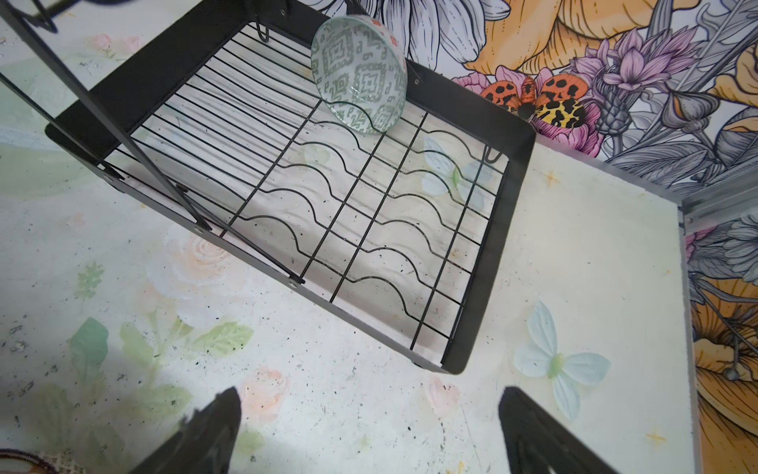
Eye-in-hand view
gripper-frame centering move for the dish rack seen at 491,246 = Right 12.8 cm; down 3.3 cm.
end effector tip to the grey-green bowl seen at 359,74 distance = 35.9 cm.
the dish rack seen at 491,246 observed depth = 27.6 cm.
